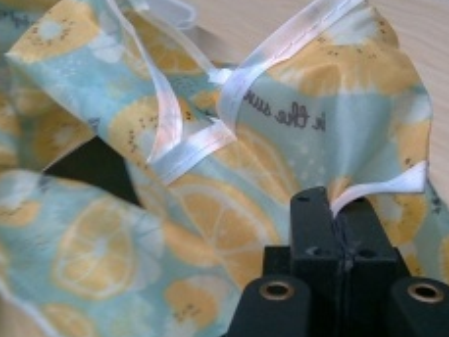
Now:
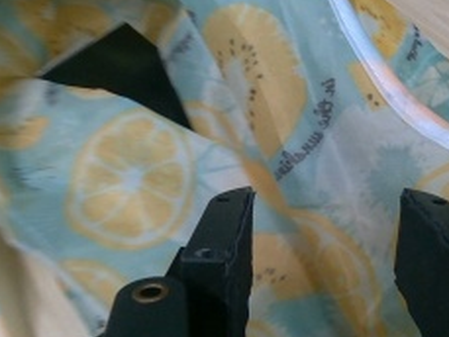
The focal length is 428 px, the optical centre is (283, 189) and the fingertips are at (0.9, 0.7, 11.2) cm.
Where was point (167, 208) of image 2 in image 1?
[123, 267]
